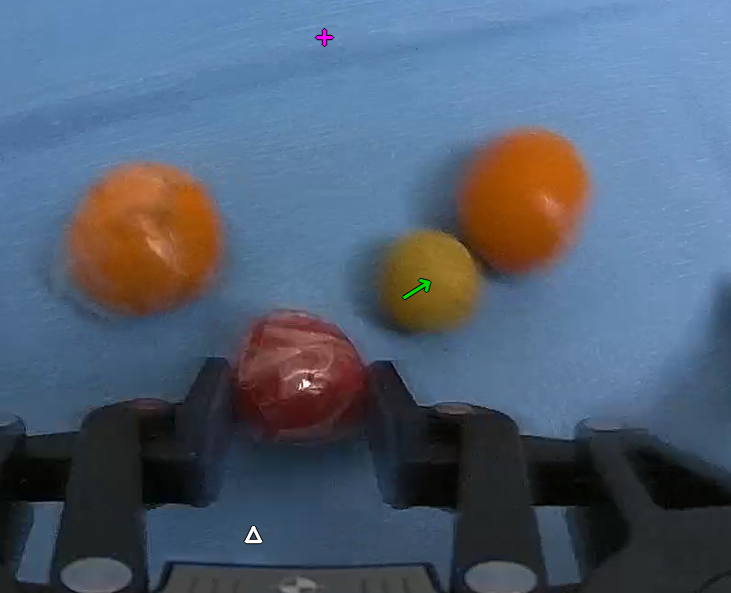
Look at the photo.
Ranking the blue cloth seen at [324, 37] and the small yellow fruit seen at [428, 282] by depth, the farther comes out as the blue cloth.
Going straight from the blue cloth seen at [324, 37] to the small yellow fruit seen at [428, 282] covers 0.09 metres.
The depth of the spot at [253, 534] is 0.16 metres.
